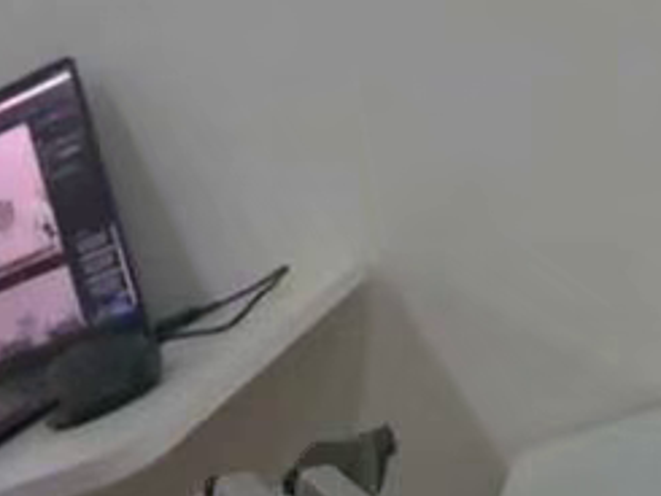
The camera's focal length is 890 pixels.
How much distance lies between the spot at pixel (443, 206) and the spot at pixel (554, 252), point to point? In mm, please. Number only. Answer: 99
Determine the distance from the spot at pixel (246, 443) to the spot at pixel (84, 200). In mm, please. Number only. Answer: 259
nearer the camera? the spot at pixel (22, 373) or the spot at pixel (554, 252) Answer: spot at pixel (554, 252)
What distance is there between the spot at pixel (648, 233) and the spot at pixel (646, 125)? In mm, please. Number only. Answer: 87
